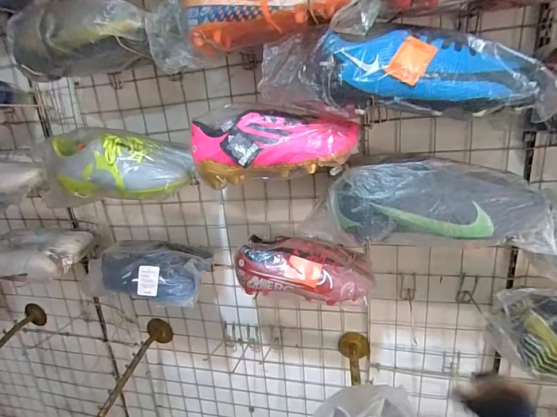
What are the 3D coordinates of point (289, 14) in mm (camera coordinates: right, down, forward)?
(13, -243, 460)

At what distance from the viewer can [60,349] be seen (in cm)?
101.6

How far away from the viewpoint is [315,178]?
27.21 inches

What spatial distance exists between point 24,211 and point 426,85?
94.8 cm

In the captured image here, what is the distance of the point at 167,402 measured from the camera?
3.184ft

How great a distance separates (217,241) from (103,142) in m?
0.32

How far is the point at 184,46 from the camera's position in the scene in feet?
1.78

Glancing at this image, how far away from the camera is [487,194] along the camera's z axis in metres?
0.48

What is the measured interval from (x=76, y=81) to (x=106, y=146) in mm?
263

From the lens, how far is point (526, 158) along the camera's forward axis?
608 mm

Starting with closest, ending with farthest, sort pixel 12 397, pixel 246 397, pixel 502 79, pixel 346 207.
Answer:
pixel 502 79 < pixel 346 207 < pixel 246 397 < pixel 12 397

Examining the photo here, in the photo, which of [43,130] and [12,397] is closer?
[43,130]

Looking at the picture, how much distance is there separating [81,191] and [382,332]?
660 mm

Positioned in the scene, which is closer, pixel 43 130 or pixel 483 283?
pixel 483 283

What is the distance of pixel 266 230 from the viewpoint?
2.435 ft

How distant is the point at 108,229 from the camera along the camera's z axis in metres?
0.82

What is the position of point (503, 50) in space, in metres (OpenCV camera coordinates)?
(0.254, -0.177, 0.421)

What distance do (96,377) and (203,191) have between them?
2.427 ft

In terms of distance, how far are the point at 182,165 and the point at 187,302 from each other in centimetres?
25.1

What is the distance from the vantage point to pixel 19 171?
24.06 inches

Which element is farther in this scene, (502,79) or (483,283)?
(483,283)

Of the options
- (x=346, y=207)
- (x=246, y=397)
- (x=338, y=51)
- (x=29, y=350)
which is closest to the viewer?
(x=338, y=51)

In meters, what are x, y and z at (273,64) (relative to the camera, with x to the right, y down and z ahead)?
(-0.008, -0.195, 0.491)
